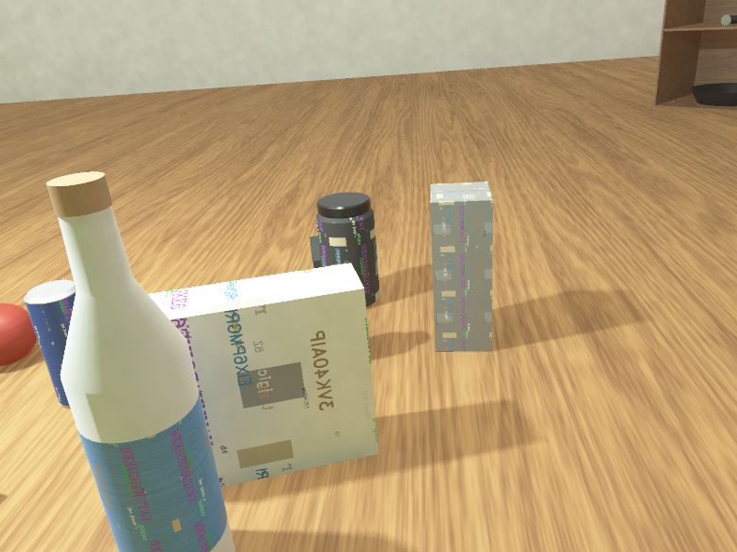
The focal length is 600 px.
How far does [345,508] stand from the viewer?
0.494m

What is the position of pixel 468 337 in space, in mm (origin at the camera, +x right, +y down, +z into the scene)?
(115, 71, 694)

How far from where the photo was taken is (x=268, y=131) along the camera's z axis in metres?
2.182

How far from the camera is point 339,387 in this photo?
1.687 ft

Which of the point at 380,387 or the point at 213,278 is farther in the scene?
the point at 213,278

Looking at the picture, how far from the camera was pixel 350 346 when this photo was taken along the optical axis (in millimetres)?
501

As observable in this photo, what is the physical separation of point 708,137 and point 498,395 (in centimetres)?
132.3

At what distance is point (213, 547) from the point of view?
418mm

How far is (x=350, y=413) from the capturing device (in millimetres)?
527

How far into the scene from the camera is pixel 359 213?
0.770m

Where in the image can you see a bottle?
(134, 392)

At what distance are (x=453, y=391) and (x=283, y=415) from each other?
0.201m

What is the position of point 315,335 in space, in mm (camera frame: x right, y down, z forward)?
(-43, 49, 490)

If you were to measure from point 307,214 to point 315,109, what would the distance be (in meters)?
1.504

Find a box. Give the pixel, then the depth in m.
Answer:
[280,370], 0.495 m

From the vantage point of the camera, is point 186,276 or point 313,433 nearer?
point 313,433

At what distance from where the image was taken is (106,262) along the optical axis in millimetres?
338

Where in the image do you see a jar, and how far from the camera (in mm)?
(349, 237), 774 mm

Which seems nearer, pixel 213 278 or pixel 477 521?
pixel 477 521

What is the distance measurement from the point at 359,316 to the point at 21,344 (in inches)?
19.23
